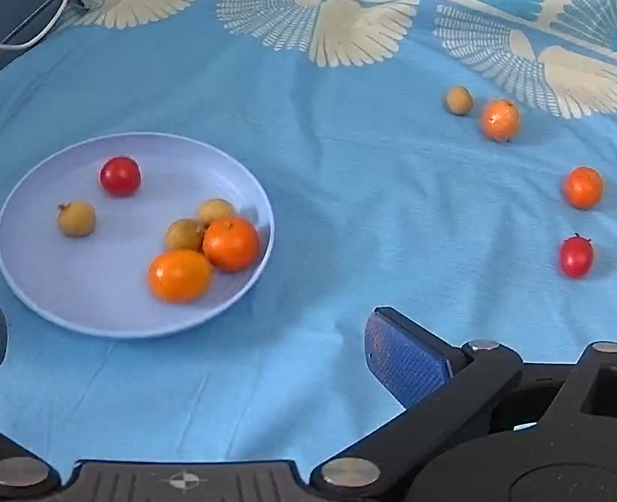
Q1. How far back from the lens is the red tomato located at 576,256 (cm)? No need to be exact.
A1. About 41 centimetres.

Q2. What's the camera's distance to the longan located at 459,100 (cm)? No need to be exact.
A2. About 53 centimetres.

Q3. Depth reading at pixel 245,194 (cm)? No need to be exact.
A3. About 42 centimetres.

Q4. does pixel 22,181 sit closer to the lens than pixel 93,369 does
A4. No.

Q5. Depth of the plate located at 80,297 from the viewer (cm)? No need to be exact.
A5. About 35 centimetres.

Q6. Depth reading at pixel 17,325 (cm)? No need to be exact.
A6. About 33 centimetres.

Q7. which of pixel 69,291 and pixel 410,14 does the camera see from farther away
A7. Pixel 410,14.

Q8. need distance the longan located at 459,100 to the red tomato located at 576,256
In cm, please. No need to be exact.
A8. About 20 centimetres.

